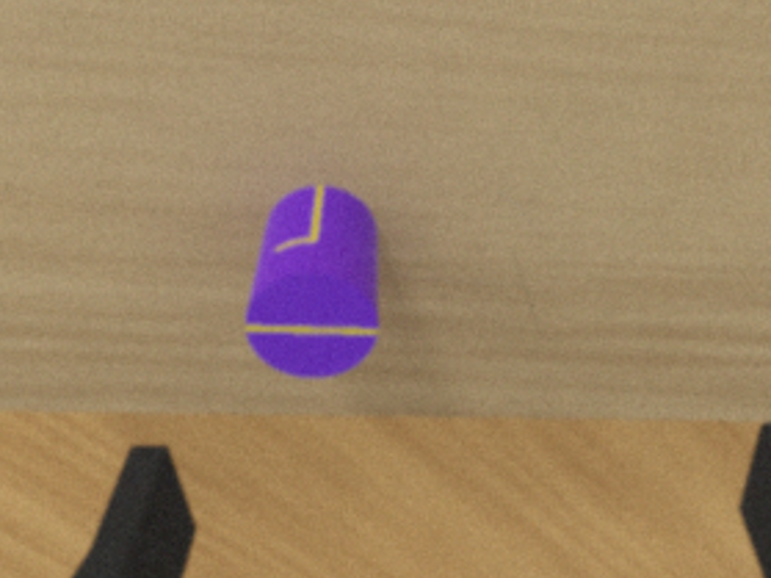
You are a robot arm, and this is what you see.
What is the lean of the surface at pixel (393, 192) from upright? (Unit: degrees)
roughly 90°
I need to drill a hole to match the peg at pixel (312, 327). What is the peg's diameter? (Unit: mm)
roughly 21 millimetres
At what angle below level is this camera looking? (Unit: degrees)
roughly 56°
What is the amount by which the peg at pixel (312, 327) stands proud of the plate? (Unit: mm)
roughly 30 millimetres
